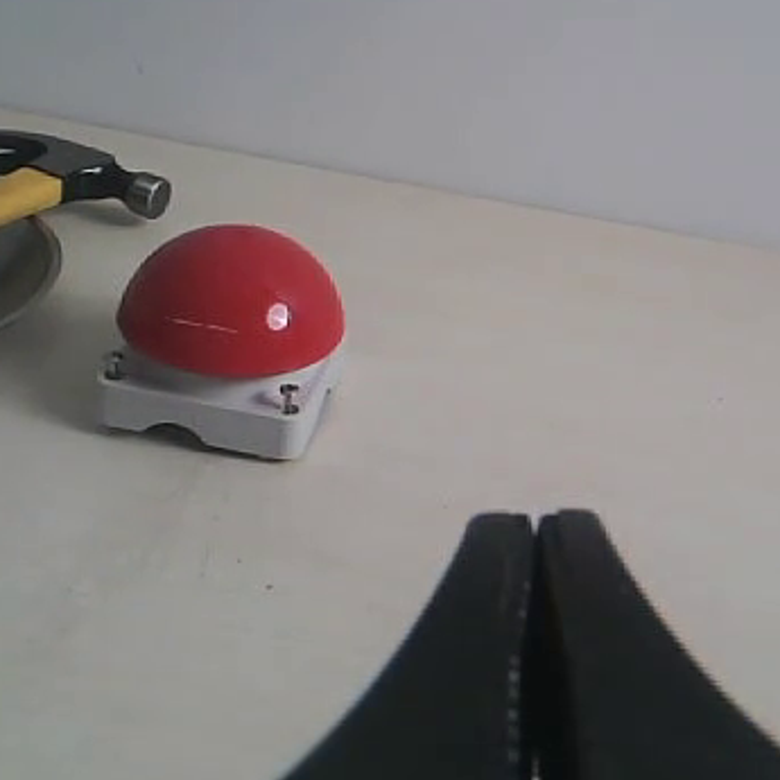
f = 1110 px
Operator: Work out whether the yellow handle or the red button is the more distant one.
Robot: The yellow handle
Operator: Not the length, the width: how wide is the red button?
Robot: Approximately 8.4 centimeters
